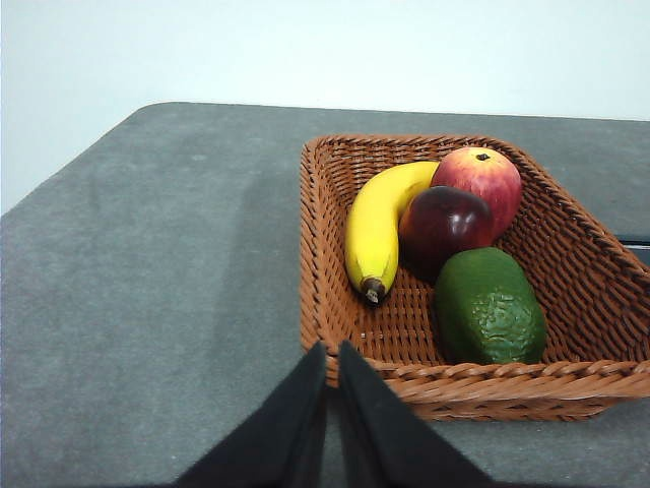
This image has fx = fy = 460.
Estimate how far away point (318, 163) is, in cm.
39.1
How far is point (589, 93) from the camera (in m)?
0.69
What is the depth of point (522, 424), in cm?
24.4
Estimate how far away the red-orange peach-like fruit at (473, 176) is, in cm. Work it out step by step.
Physical size ≈ 6.7 cm
Edge pixels: (451, 153), (513, 216)
Apparent size = √((513 − 451)² + (216 − 153)²) = 88 px
Distance from the camera = focal length × physical size ÷ apparent size = 460 × 6.7 ÷ 88 = 35.0 cm
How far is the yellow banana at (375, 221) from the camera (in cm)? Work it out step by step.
Physical size ≈ 4.0 cm
Edge pixels: (348, 211), (398, 231)
Apparent size = √((398 − 348)² + (231 − 211)²) = 54 px
Distance from the camera = focal length × physical size ÷ apparent size = 460 × 4.0 ÷ 54 = 34.1 cm
